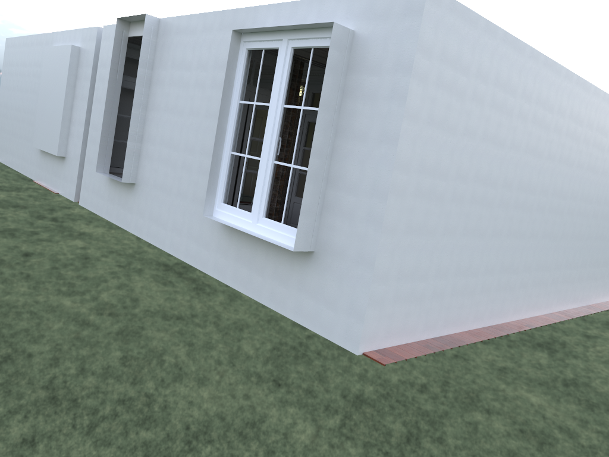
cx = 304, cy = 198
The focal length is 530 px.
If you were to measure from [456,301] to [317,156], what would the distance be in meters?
2.11

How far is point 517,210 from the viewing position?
583cm

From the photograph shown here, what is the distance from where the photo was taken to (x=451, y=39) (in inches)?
173

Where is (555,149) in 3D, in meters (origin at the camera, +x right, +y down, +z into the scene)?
(2.96, -0.58, 6.20)

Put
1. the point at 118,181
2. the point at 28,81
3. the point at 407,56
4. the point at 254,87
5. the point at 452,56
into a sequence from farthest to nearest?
the point at 28,81 → the point at 118,181 → the point at 254,87 → the point at 452,56 → the point at 407,56

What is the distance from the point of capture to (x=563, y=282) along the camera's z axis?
7.16m

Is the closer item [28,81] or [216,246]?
[216,246]

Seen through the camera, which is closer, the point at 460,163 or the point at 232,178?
the point at 460,163

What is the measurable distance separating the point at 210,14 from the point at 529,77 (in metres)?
3.68

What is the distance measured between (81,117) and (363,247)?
6.69 m

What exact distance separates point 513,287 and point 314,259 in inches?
108

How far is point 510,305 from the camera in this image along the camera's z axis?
6.16 meters

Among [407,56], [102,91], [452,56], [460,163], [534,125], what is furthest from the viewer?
[102,91]

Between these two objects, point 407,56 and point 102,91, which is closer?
point 407,56

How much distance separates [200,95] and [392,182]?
312 centimetres

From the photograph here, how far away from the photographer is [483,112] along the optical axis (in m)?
4.95

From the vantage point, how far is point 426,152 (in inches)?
176

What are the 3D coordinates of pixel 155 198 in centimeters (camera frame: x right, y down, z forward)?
(-199, -1, 702)

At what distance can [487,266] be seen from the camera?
18.4ft

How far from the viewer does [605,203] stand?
25.3ft

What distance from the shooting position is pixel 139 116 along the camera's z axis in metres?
7.33

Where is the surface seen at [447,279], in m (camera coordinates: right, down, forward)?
(1.38, 0.78, 5.09)

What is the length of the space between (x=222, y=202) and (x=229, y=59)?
1.52 metres
